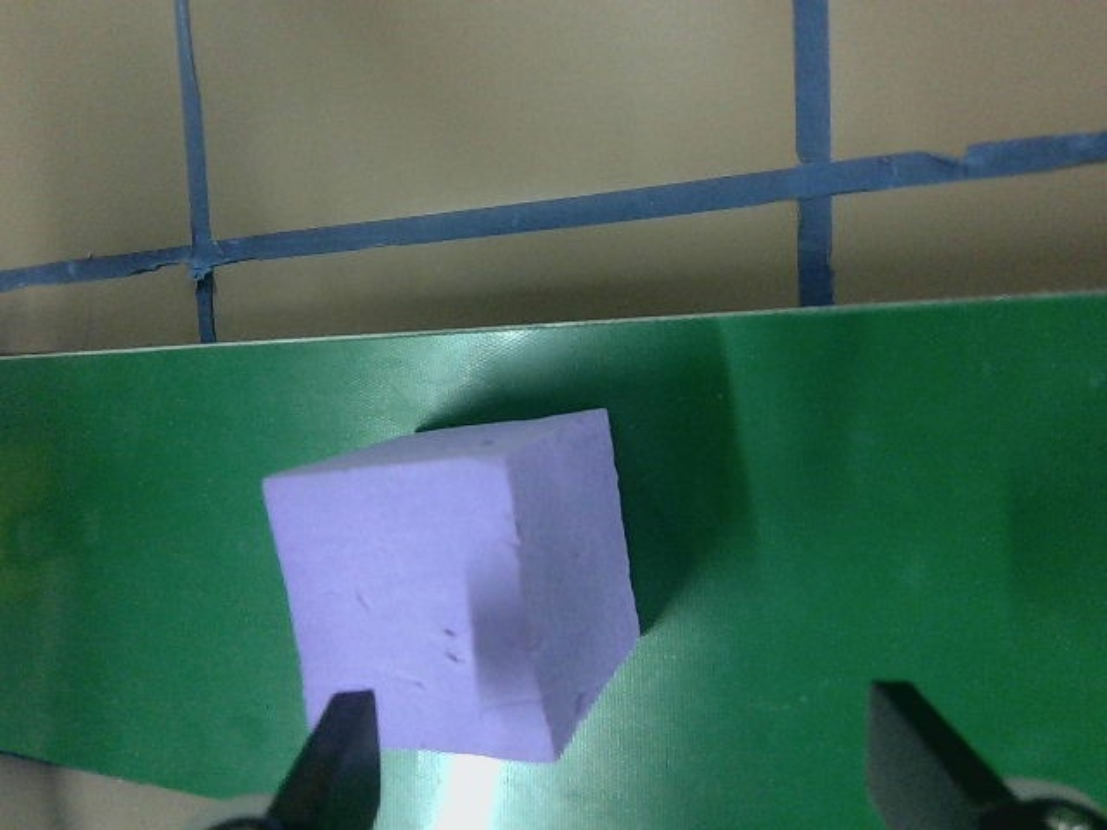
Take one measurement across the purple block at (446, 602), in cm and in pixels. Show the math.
Real span ≈ 8.1 cm
Edges: (293, 625), (630, 576)
Span in the image = √((630 - 293)² + (625 - 576)²) = 341 px
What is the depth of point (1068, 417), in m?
0.17
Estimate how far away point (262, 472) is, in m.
0.25
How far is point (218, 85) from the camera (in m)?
0.33
